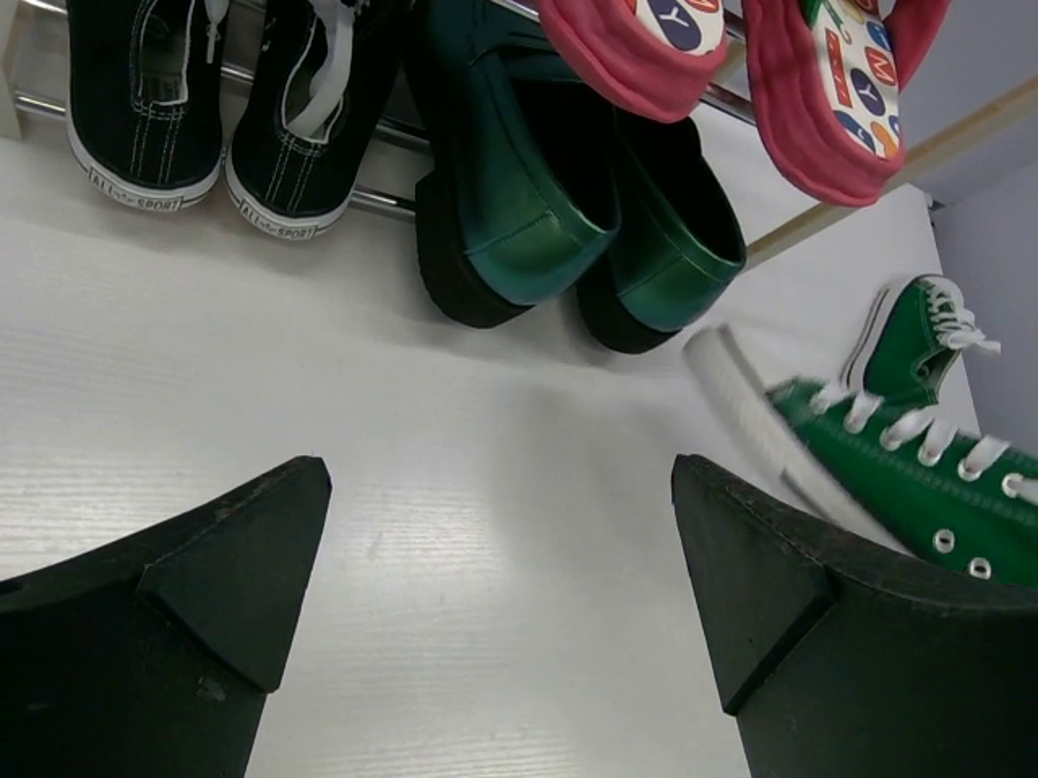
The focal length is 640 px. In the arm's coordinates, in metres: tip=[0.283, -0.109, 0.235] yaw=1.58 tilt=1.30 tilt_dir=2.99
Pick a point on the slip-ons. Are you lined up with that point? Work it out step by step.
Slip-ons: at (560, 203)
Where the gripper would land if lowered straight down: (302, 564)
Error right in the picture: about 0.076 m
Error up in the picture: about 0.162 m
Picture right, in the arm's axes = (cos(yaw), sin(yaw)) = (cos(1.58), sin(1.58)) = (-0.009, 1.000)
Picture up, in the arm's axes = (-sin(yaw), cos(yaw)) = (-1.000, -0.009)
Move = error right * picture right + error up * picture up = 0.076 * (-0.009, 1.000) + 0.162 * (-1.000, -0.009) = (-0.163, 0.075) m
New position = tip + move = (0.283, -0.109) + (-0.163, 0.075) = (0.120, -0.034) m
Distance to move = sqrt((-0.163)^2 + 0.075^2) = 0.179 m
Lined up (within 0.02 m)? 0.179 >= 0.02, so no
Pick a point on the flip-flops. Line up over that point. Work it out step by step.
Flip-flops: at (844, 98)
Where the gripper would land if lowered straight down: (302, 564)
Error right in the picture: about 0.169 m
Error up in the picture: about 0.190 m
Picture right, in the arm's axes = (cos(yaw), sin(yaw)) = (cos(1.58), sin(1.58)) = (-0.009, 1.000)
Picture up, in the arm's axes = (-sin(yaw), cos(yaw)) = (-1.000, -0.009)
Move = error right * picture right + error up * picture up = 0.169 * (-0.009, 1.000) + 0.190 * (-1.000, -0.009) = (-0.192, 0.167) m
New position = tip + move = (0.283, -0.109) + (-0.192, 0.167) = (0.091, 0.058) m
Distance to move = sqrt((-0.192)^2 + 0.167^2) = 0.254 m
Lined up already (within 0.02 m)? 0.254 >= 0.02, so no
